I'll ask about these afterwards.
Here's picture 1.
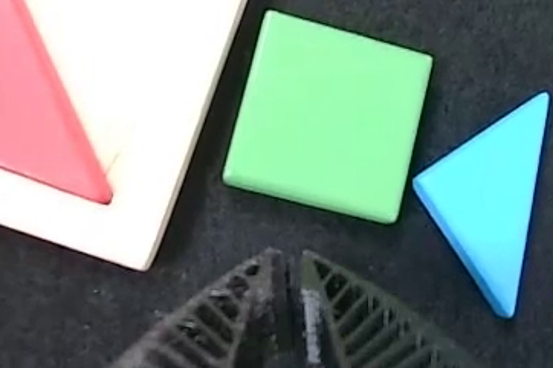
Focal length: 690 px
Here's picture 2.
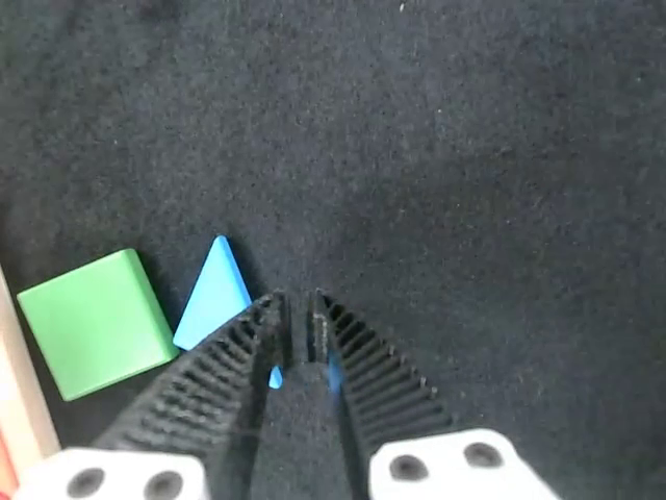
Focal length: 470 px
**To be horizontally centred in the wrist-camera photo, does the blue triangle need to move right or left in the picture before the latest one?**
Left

